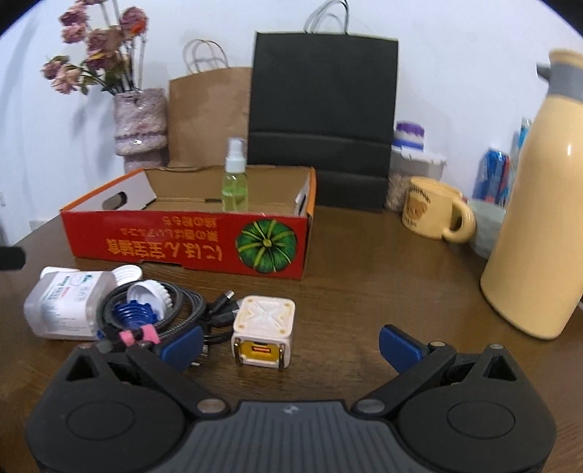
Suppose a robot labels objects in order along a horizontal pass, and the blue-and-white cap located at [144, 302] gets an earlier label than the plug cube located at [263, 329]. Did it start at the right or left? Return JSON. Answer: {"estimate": "left"}
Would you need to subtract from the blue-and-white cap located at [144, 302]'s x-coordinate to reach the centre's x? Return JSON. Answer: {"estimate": "no"}
